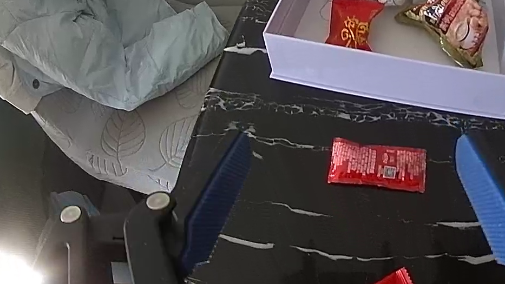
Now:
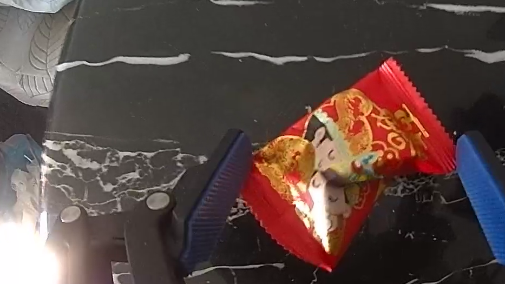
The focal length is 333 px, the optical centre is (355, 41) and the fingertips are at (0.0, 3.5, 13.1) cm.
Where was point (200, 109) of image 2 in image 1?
[280, 280]
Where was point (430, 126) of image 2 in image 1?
out of view
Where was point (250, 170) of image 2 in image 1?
out of view
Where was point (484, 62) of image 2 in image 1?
[471, 264]
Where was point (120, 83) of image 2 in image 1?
[223, 253]
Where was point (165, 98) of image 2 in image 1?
[256, 269]
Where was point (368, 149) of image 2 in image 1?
out of view
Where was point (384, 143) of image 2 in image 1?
out of view
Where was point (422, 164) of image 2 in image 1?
out of view
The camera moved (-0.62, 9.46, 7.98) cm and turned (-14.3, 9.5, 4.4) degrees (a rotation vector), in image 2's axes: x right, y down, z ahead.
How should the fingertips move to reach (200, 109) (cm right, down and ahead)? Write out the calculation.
Match in image 1: (280, 280)
Lens distortion: too large to triangulate
Estimated depth ≈ 13.6 cm
Right of the camera ≈ -7.0 cm
Down from the camera ≈ 3.1 cm
Offset = (right, down, depth) − fingertips = (-7.0, 3.1, 13.6) − (0.0, 3.5, 13.1) = (-7.0, -0.4, 0.5) cm
Between the fingers? no
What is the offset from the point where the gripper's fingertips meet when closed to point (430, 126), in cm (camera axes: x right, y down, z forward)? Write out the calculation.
Match in image 1: out of view, so can't triangulate
Estimated depth ≈ 12.5 cm
Right of the camera = (x − centre x) × depth / focal length = (430 − 355) × 12.5 / 333 = 2.8 cm
Down from the camera = (y − centre y) × depth / focal length = (126 − 41) × 12.5 / 333 = 3.2 cm
Offset = (right, down, depth) − fingertips = (2.8, 3.2, 12.5) − (0.0, 3.5, 13.1) = (2.8, -0.3, -0.6) cm
Between the fingers? maybe
